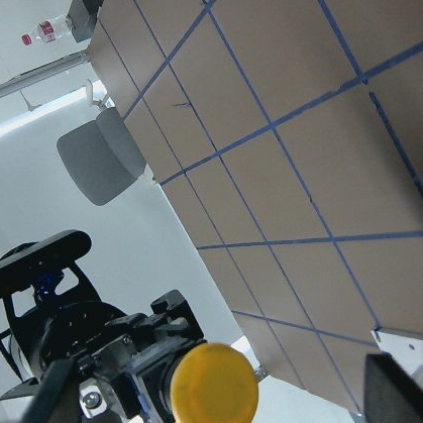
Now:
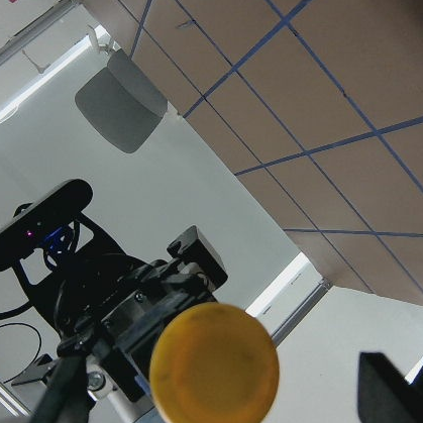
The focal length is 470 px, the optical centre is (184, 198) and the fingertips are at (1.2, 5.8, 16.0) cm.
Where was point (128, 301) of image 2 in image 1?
[117, 342]
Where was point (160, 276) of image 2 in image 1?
[152, 324]
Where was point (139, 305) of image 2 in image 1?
[125, 347]
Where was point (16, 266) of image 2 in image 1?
[7, 297]
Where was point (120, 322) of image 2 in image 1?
[107, 359]
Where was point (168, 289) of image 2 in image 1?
[160, 335]
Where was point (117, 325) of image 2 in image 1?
[104, 361]
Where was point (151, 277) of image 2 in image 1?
[143, 324]
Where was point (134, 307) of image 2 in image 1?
[120, 348]
